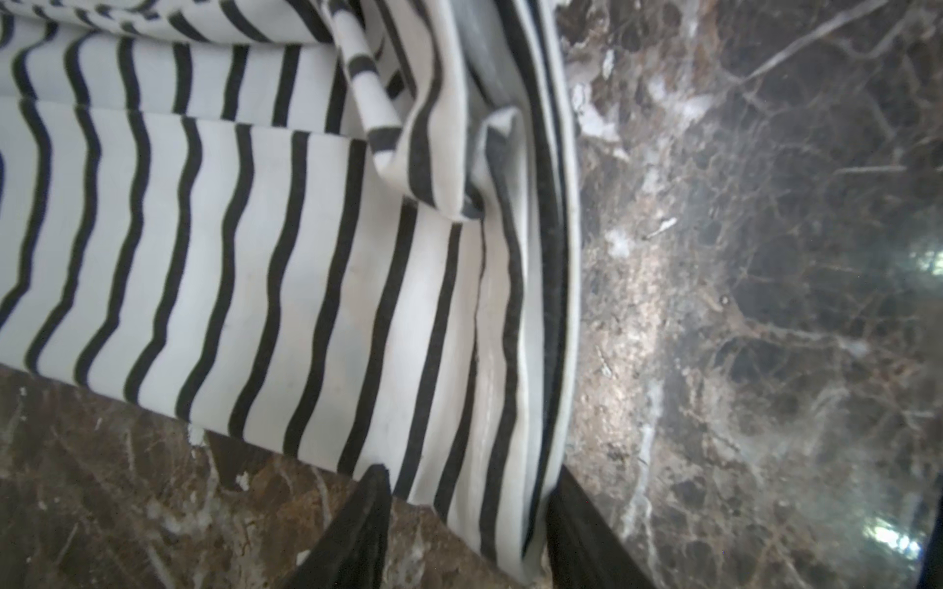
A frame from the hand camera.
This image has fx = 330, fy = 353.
The cloth near (290, 226) lies ahead of the gripper tips, along the gripper axis, by 0.04 meters.
The lateral correction needed for the cloth near (290, 226) is to the left.
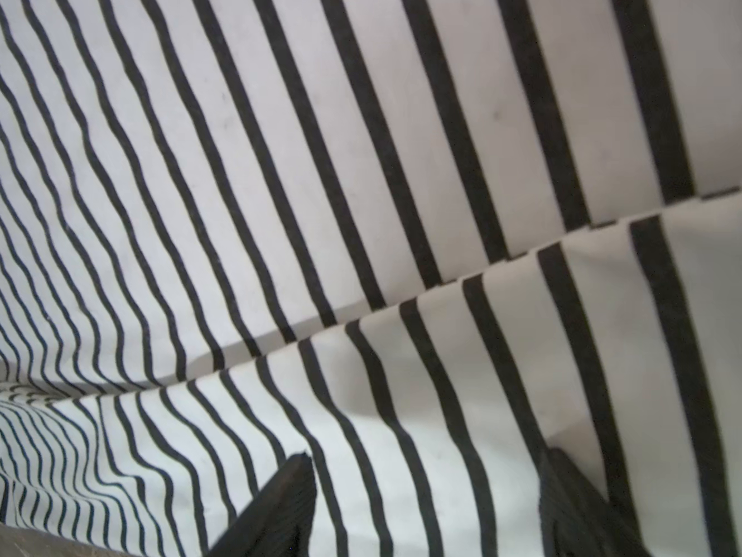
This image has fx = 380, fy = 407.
The cloth near (232, 136) lies ahead of the gripper tips, along the gripper axis, by 0.05 meters.
The lateral correction needed for the cloth near (232, 136) is to the left.
